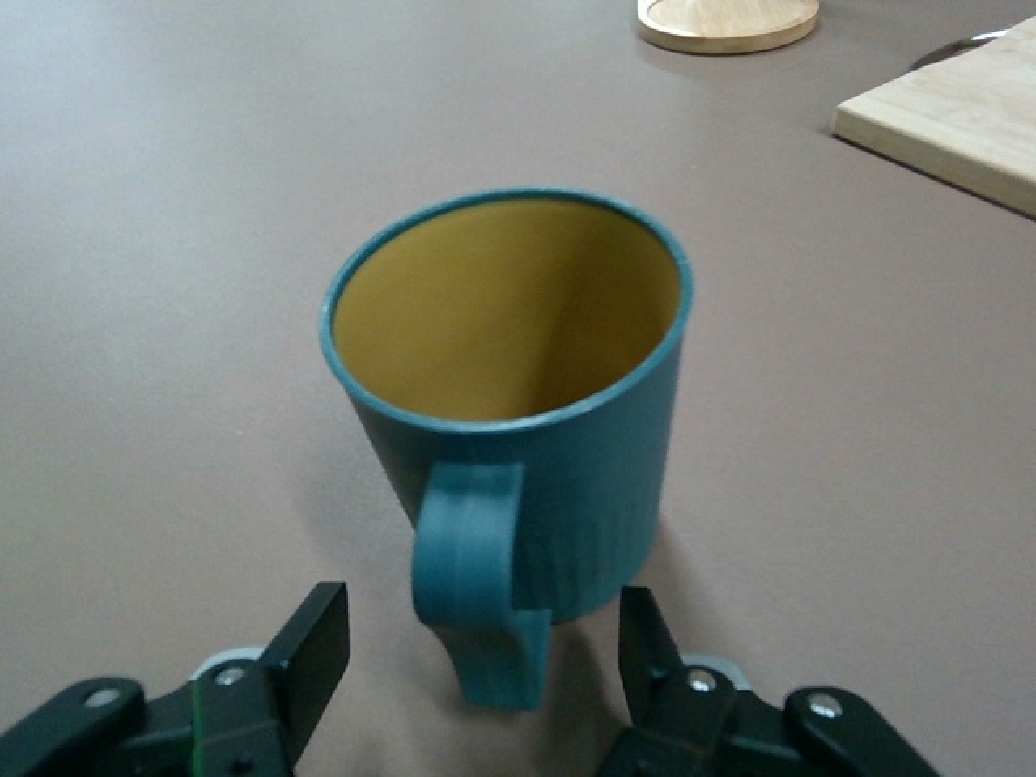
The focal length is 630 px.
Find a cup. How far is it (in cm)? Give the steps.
Position in the image: (502, 332)
Opposite edges: (466, 196), (609, 599)
Apparent size = sqrt((609 - 466)^2 + (599 - 196)^2) = 428 px
Physical size: about 11.7 cm
Distance = focal length * physical size / apparent size = 630 * 11.7 / 428 = 17.2 cm
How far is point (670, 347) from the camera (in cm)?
12.1
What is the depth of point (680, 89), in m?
0.422
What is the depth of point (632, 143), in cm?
37.8
